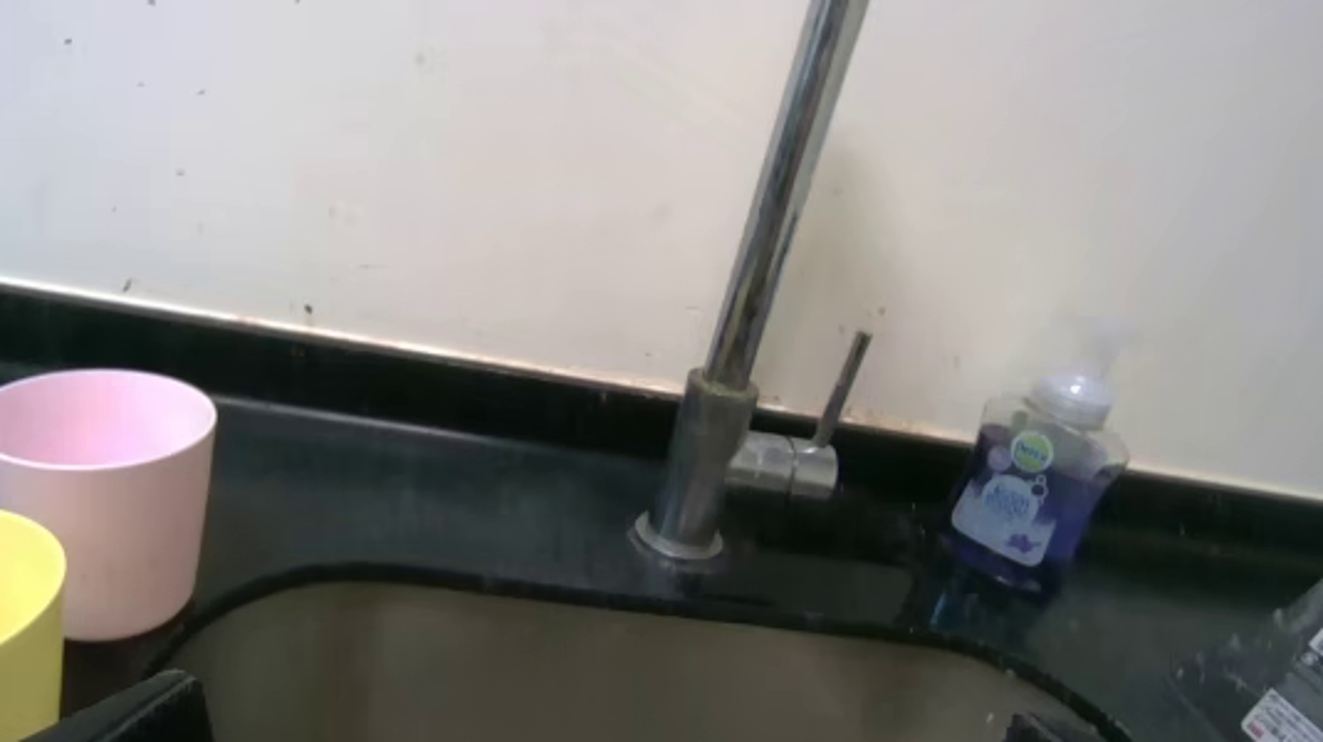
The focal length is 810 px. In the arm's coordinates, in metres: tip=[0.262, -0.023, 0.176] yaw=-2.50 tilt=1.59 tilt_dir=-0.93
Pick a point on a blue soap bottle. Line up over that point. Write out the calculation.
Blue soap bottle: at (1032, 483)
Where the gripper would land: below the picture
Error right in the picture: about 0.246 m
Error up in the picture: about 0.308 m
Picture right, in the arm's axes = (cos(yaw), sin(yaw)) = (cos(-2.50), sin(-2.50)) = (-0.801, -0.598)
Picture up, in the arm's axes = (-sin(yaw), cos(yaw)) = (0.598, -0.801)
Move = error right * picture right + error up * picture up = 0.246 * (-0.801, -0.598) + 0.308 * (0.598, -0.801) = (-0.013, -0.394) m
Goal = tip + move = (0.262, -0.023) + (-0.013, -0.394) = (0.249, -0.417) m
Distance to move = sqrt((-0.013)^2 + (-0.394)^2) = 0.394 m
Lined up to begin with (within 0.02 m)? 0.394 >= 0.02, so no
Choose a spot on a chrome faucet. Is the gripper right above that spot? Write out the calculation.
Chrome faucet: at (767, 248)
Where the gripper would land: below the picture
Error right in the picture: about 0.070 m
Error up in the picture: about 0.288 m
Picture right, in the arm's axes = (cos(yaw), sin(yaw)) = (cos(-2.50), sin(-2.50)) = (-0.801, -0.598)
Picture up, in the arm's axes = (-sin(yaw), cos(yaw)) = (0.598, -0.801)
Move = error right * picture right + error up * picture up = 0.070 * (-0.801, -0.598) + 0.288 * (0.598, -0.801) = (0.116, -0.273) m
Goal = tip + move = (0.262, -0.023) + (0.116, -0.273) = (0.378, -0.296) m
Distance to move = sqrt(0.116^2 + (-0.273)^2) = 0.297 m
Lined up (within 0.02 m)? 0.297 >= 0.02, so no
